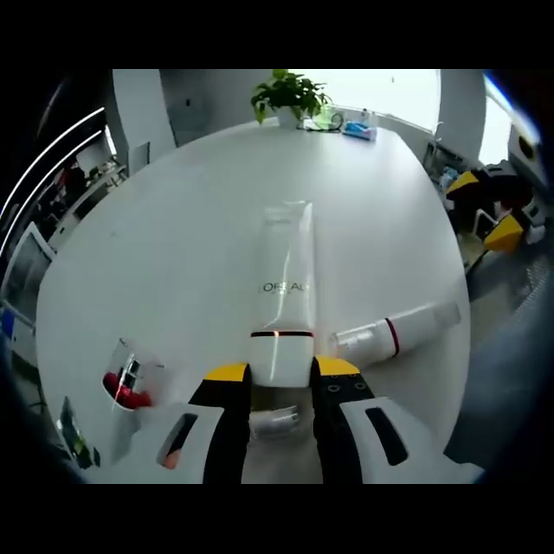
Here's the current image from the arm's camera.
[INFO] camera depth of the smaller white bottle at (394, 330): 10.3 centimeters.
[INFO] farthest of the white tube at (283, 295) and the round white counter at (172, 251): The round white counter.
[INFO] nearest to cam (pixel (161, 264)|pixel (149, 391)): Pixel (149, 391).
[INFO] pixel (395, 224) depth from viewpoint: 20.6 centimeters.
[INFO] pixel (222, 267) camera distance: 17.9 centimeters.
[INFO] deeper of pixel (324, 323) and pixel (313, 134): Pixel (313, 134).
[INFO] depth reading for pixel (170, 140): 182.9 centimeters.
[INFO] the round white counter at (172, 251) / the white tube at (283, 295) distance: 16.4 centimeters.
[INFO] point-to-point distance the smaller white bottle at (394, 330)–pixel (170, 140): 323.5 centimeters.
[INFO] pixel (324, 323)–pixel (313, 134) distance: 74.8 centimeters.
